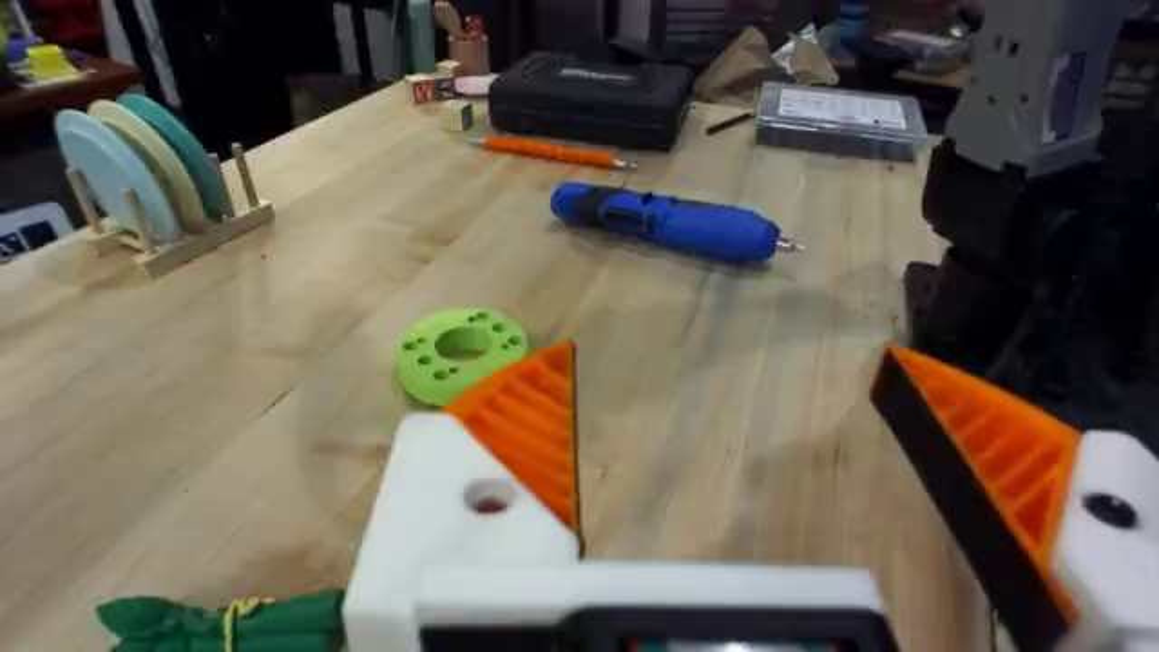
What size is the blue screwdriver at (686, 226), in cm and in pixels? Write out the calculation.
Real size ≈ 22.8 cm
Edge pixels: (552, 205), (800, 245)
Size in pixels = √((800 - 552)² + (245 - 205)²) = 251 px
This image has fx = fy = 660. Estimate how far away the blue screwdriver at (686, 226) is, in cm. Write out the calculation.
Distance from the camera = focal length × real size / size in pixels = 660 × 22.8 / 251 = 60.0 cm
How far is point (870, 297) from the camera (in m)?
0.537
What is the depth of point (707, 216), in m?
0.556
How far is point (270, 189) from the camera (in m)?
0.671
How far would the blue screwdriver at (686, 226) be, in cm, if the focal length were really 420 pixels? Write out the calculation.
Distance from the camera = focal length × real size / size in pixels = 420 × 22.8 / 251 = 38.2 cm
